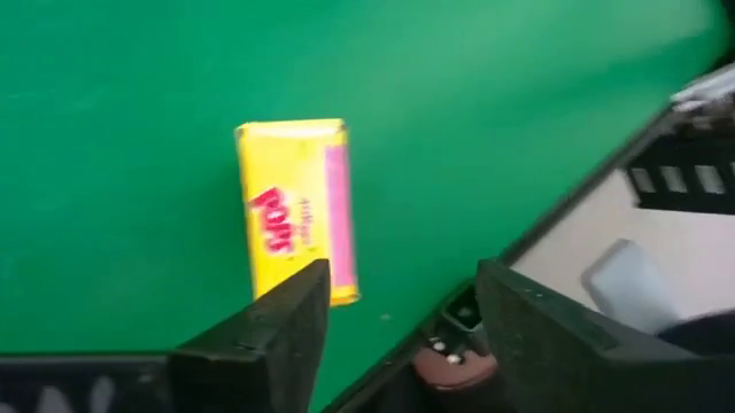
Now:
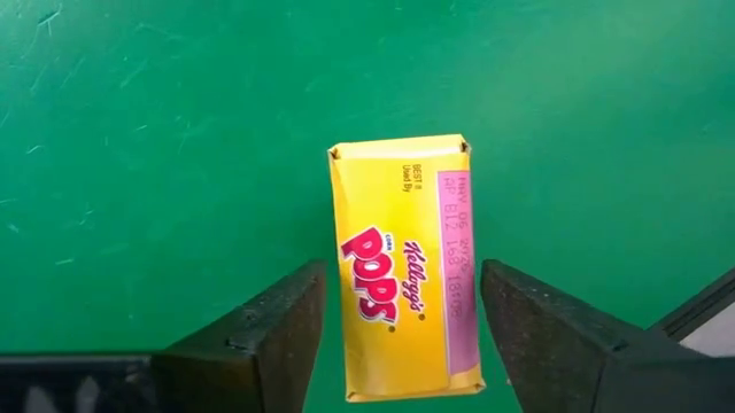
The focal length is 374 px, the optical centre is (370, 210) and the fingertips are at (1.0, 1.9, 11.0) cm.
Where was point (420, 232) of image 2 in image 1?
[310, 189]
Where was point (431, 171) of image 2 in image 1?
[318, 146]
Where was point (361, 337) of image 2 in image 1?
[268, 266]
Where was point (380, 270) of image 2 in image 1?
[280, 217]
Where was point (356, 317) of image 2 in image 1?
[264, 251]
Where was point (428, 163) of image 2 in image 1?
[316, 140]
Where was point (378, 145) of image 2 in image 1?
[276, 125]
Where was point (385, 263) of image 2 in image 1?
[284, 212]
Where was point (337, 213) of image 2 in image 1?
[243, 177]
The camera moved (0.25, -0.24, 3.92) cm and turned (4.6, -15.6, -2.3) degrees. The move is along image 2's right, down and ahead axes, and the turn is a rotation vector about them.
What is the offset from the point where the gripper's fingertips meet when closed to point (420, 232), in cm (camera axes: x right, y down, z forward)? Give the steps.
In image 1: (310, 189)
Lens distortion: small
Without the rotation = (310, 189) rotated by (-4.6, 15.6, 2.3) degrees = (413, 219)
Disparity in y = 219 - 232 = -13 px
Pixels from centre = 219 - 210 = 9 px
Depth = (focal length * move down - pixels from centre * move ahead) / disparity = (374 * (-0.24) - 9 * 3.92) / (-13) = (-89.76 - 35.28) / (-13) = -125.04 / (-13) = 9.6 cm
Right of the camera = (x - centre x) * depth / focal length = (420 - 370) * 9.6 / 374 = 1.3 cm
Down from the camera = (y - centre y) * depth / focal length = (232 - 210) * 9.6 / 374 = 0.6 cm
From the fingertips = (right, down, depth) - fingertips = (1.3, 0.6, 9.6) - (1.0, 1.9, 11.0) = (0.3, -1.3, -1.4) cm
Between the fingers? maybe
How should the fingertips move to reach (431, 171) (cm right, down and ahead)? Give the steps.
In image 1: (318, 146)
Lens distortion: small
Without the rotation = (318, 146) rotated by (-4.6, 15.6, 2.3) degrees = (422, 177)
Disparity in x = 422 - 431 = -9 px, too small to triangulate
Depth by eye ≈ 10.0 cm
Right of the camera = (x - centre x) * depth / focal length = (431 - 370) * 10.0 / 374 = 1.6 cm
Down from the camera = (y - centre y) * depth / focal length = (171 - 210) * 10.0 / 374 = -1.0 cm
From the fingertips = (right, down, depth) - fingertips = (1.6, -1.0, 10.0) - (1.0, 1.9, 11.0) = (0.6, -2.9, -1.0) cm
Between the fingers? no
